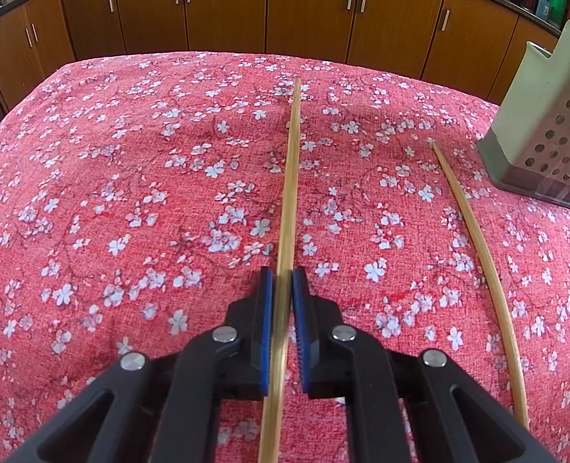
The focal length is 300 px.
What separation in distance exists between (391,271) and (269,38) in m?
1.305

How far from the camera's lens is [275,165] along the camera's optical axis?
0.170m

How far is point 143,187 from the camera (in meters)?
0.154

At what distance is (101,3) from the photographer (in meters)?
0.908

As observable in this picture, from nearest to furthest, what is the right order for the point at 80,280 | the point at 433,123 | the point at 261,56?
the point at 80,280 → the point at 433,123 → the point at 261,56

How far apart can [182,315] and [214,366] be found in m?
0.056

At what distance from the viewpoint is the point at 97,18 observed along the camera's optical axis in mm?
974

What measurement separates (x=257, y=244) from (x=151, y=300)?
5.6cm

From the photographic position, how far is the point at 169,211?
0.478 feet

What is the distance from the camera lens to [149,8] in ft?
3.177

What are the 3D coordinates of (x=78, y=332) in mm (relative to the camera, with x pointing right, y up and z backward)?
(-92, -48, -105)

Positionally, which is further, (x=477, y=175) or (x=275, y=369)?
(x=477, y=175)

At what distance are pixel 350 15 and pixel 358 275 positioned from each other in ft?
4.140

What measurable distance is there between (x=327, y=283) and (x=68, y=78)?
335 mm

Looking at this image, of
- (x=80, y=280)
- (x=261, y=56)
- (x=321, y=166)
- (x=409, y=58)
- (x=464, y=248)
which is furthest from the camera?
(x=409, y=58)

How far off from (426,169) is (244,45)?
1.277 meters

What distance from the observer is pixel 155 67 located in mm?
237

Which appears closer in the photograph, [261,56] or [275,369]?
[275,369]

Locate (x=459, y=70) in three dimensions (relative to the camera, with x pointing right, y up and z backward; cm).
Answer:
(84.3, 74.9, -108.0)

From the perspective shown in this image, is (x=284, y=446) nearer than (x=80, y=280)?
Yes

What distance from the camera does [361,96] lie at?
224 mm

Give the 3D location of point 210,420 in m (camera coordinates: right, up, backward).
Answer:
(-0.015, -0.040, -0.052)

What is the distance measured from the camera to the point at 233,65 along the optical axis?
0.242 metres
